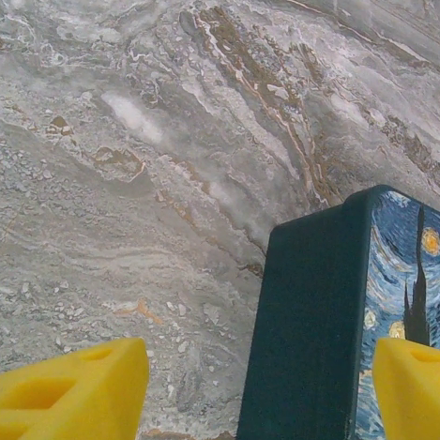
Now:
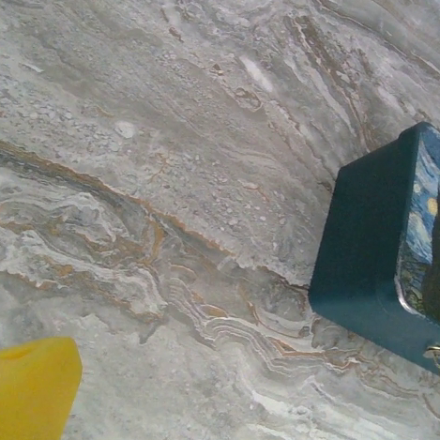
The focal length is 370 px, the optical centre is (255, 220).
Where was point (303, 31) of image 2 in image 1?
[213, 32]
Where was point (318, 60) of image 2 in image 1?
[239, 73]
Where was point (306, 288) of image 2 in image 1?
[225, 438]
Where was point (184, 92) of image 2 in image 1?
out of view
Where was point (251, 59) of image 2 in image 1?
[124, 95]
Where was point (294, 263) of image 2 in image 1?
[203, 406]
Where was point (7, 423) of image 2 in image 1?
on the gripper
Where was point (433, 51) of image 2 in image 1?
[408, 27]
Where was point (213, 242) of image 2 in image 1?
hidden
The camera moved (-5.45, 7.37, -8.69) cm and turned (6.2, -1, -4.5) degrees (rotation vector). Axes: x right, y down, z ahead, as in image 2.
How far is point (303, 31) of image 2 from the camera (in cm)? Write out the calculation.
Match in image 1: (213, 32)
Lens distortion: small
Corrected for the turn = (213, 32) rotated by (-6.2, 1, 4.5) degrees = (234, 78)
Shift in x = 234 − 303 = -69 px
Pixels from centre = 234 − 255 = -21 px
Depth = (focal length × move right − pixels from centre × move ahead) ÷ shift = (370 × (-5.45) − (-21) × (-8.69)) ÷ (-69) = (-2016.5 − 182.49) ÷ (-69) = -2198.99 ÷ (-69) = 31.9 cm
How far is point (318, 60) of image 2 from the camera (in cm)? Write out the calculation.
Match in image 1: (239, 73)
Lens distortion: small
Corrected for the turn = (239, 73) rotated by (-6.2, 1, 4.5) degrees = (256, 117)
Shift in x = 256 − 318 = -62 px
Pixels from centre = 256 − 255 = 1 px
Depth = (focal length × move right − pixels from centre × move ahead) ÷ shift = (370 × (-5.45) − 1 × (-8.69)) ÷ (-62) = (-2016.5 − (-8.69)) ÷ (-62) = -2007.81 ÷ (-62) = 32.4 cm
